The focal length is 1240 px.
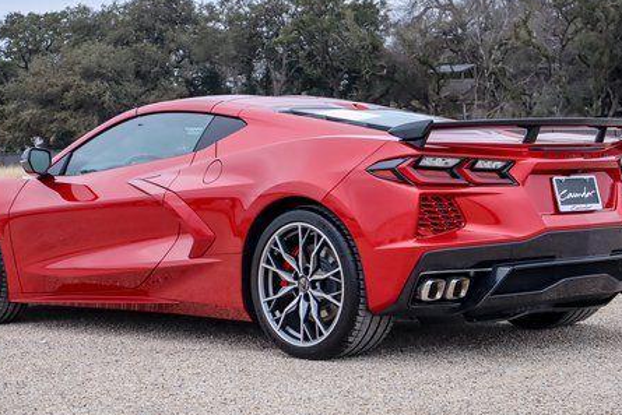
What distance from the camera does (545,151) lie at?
577 centimetres

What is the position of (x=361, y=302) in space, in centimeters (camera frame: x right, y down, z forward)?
(23, 43, 562)

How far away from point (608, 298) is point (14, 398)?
118 inches

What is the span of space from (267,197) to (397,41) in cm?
5528

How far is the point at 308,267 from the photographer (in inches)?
230

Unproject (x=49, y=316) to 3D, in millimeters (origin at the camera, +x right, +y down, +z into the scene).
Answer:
(-1688, 704, 7981)

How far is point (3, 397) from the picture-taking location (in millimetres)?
5265

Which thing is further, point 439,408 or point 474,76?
point 474,76

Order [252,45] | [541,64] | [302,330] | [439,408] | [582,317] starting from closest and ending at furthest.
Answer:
1. [439,408]
2. [302,330]
3. [582,317]
4. [541,64]
5. [252,45]

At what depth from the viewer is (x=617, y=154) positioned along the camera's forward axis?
6144mm

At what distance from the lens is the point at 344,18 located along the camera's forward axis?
62021 mm

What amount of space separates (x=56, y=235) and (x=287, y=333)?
1871 mm

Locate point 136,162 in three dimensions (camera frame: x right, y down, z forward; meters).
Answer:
(-0.97, -0.25, 6.88)

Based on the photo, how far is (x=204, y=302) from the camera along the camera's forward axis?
249 inches

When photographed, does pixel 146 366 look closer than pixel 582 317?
Yes

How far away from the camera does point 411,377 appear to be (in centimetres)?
549

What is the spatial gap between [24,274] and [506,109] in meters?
47.8

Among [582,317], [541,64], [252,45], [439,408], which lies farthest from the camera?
[252,45]

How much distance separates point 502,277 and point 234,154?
1575 millimetres

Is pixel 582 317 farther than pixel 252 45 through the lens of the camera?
No

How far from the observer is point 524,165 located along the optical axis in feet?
18.6

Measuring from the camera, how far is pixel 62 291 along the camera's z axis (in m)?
7.20

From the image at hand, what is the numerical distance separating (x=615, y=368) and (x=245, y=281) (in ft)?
5.96
